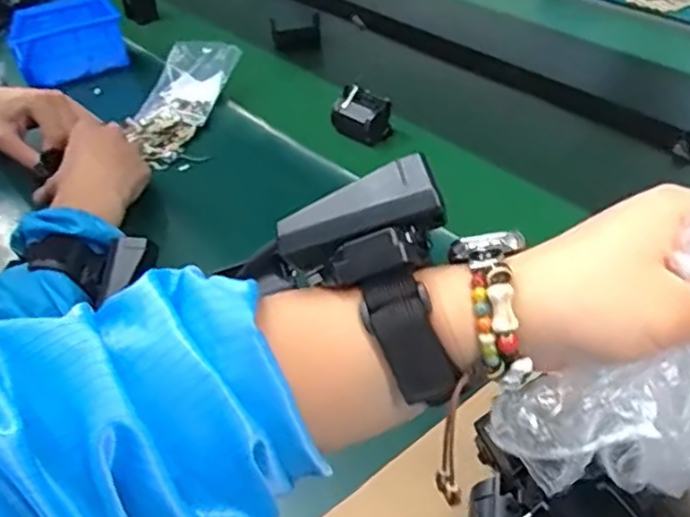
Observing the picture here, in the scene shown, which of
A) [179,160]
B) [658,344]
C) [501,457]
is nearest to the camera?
[658,344]

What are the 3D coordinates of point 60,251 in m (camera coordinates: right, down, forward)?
(-0.223, -0.005, 0.570)

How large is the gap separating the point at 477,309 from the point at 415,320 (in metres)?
0.02

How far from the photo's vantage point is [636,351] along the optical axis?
0.835 feet

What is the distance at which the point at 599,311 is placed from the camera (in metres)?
0.25

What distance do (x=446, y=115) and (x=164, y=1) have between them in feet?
1.56

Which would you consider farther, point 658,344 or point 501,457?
point 501,457

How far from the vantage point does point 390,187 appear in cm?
28.0

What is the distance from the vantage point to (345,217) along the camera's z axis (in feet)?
0.91

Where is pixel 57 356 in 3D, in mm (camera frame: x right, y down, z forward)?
(-105, 36, 265)

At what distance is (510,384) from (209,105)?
2.118 ft

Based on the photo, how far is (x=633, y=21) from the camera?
108.0 cm

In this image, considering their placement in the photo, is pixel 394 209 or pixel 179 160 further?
pixel 179 160

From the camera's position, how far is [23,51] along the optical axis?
2.975ft

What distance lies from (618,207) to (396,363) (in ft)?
0.36

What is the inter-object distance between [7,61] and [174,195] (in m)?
0.38

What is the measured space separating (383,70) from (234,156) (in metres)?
0.33

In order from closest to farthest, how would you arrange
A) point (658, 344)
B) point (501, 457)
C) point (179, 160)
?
1. point (658, 344)
2. point (501, 457)
3. point (179, 160)

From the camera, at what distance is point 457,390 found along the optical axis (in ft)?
0.86

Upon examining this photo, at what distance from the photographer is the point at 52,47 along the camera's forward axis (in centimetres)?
91.1

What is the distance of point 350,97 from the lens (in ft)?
2.60

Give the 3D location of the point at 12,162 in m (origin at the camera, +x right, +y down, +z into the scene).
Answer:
(-0.345, -0.101, 0.761)

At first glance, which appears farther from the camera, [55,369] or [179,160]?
[179,160]
